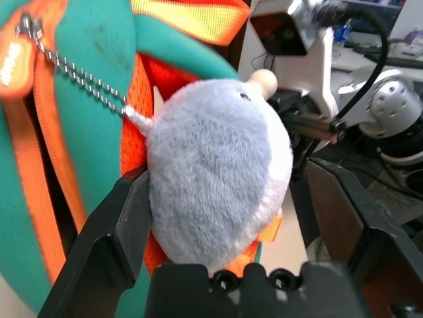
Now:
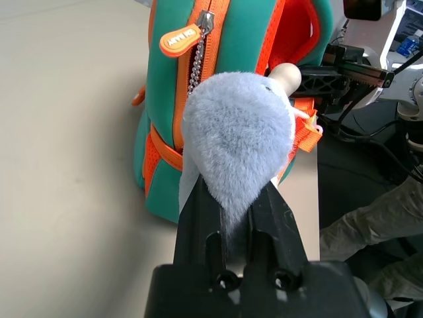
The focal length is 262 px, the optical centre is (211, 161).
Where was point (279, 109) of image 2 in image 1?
moved
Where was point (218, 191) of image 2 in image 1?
moved
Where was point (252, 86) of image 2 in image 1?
moved
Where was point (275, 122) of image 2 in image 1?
moved
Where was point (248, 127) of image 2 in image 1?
moved
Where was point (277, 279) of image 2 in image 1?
on the gripper
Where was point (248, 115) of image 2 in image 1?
moved
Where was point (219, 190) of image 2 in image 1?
moved
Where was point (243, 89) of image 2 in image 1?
moved
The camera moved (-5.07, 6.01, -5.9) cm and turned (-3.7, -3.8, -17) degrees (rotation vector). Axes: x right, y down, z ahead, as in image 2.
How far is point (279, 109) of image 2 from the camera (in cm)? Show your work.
Same point in image 1: it moved, so can't triangulate
Estimated depth ≈ 10.9 cm
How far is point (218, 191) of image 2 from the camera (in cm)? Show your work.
Same point in image 1: it moved, so can't triangulate
Estimated depth ≈ 9.9 cm
